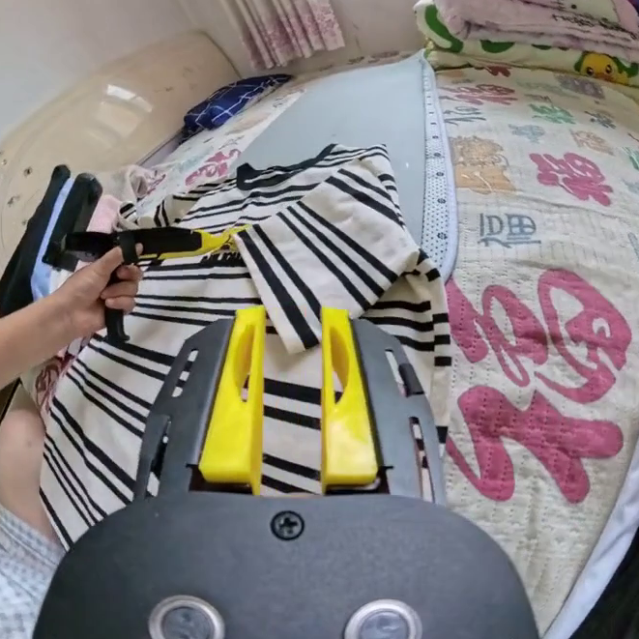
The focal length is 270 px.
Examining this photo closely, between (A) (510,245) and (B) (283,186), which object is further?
(B) (283,186)

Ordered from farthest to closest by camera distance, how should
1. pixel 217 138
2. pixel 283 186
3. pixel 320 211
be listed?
1. pixel 217 138
2. pixel 283 186
3. pixel 320 211

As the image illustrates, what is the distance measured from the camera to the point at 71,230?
8.05 inches

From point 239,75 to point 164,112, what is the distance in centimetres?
65.7

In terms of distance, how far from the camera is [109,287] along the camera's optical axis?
238 millimetres

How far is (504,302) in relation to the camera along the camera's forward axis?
0.712 ft

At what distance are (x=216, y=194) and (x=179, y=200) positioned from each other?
0.093 metres

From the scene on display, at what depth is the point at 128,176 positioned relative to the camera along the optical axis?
28.19 inches

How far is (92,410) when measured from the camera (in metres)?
0.281

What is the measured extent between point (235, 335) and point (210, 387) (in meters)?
0.025

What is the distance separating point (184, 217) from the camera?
1.580ft

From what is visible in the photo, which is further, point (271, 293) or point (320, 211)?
point (320, 211)

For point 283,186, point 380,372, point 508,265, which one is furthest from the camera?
point 283,186

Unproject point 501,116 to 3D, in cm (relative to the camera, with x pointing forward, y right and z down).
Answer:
(38.1, 36.6, -38.9)

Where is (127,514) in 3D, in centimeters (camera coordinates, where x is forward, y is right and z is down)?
(3.9, -3.9, 4.2)

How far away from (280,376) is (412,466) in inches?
7.08

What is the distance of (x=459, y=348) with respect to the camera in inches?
8.47

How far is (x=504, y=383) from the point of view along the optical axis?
186 mm

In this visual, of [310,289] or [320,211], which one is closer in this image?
[310,289]

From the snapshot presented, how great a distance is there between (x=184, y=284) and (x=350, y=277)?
240 millimetres

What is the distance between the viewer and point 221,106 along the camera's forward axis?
3.358 feet

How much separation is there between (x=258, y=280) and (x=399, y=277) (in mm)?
152

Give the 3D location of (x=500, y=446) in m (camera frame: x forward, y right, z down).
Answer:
(0.170, 0.139, 0.095)
